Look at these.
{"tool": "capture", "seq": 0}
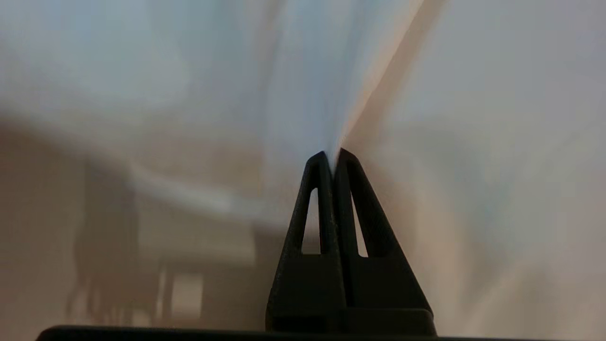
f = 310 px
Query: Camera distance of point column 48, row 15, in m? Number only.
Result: 0.193
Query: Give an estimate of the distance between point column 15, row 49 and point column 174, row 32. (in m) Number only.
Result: 0.106
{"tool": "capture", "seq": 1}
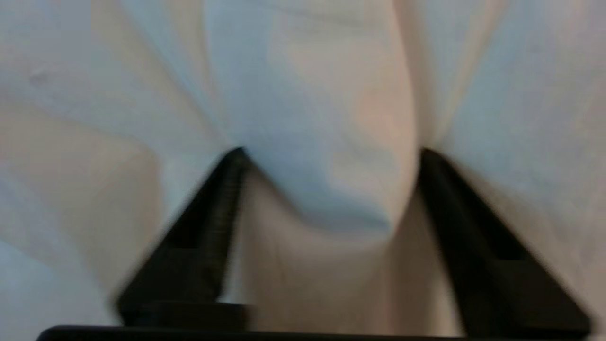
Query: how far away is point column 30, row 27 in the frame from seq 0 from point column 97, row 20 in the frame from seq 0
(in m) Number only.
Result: 0.043
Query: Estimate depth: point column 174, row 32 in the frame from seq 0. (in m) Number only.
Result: 0.195
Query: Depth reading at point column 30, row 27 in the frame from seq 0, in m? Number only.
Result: 0.195
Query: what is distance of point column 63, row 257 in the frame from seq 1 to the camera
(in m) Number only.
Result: 0.149
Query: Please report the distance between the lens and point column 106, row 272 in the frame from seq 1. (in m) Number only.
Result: 0.144
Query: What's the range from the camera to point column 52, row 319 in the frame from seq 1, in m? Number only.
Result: 0.156
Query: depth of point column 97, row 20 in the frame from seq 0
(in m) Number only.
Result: 0.195
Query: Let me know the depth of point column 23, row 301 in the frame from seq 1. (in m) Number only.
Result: 0.158
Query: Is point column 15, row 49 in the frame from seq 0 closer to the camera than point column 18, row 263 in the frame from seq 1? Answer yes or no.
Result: No.
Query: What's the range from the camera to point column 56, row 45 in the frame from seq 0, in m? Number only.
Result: 0.201
